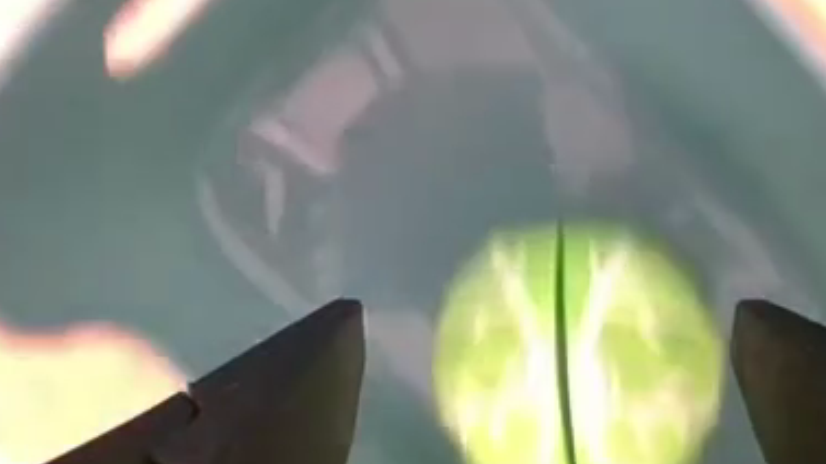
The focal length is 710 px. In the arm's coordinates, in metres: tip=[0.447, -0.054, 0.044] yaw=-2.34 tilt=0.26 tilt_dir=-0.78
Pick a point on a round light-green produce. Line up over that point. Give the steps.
Round light-green produce: at (575, 360)
Where the gripper would land: (553, 333)
Error right in the picture ≈ 0.003 m
Error up in the picture ≈ -0.005 m
Picture right, in the arm's axes = (cos(yaw), sin(yaw)) = (cos(-2.34), sin(-2.34)) = (-0.696, -0.718)
Picture up, in the arm's axes = (-sin(yaw), cos(yaw)) = (0.718, -0.696)
Move = error right * picture right + error up * picture up = 0.003 * (-0.696, -0.718) + (-0.005) * (0.718, -0.696) = (-0.006, 0.001) m
New position = tip + move = (0.447, -0.054) + (-0.006, 0.001) = (0.441, -0.053) m
Distance to move = sqrt((-0.006)^2 + 0.001^2) = 0.006 m
Lined up before moving (within 0.02 m)? 0.006 < 0.02, so yes
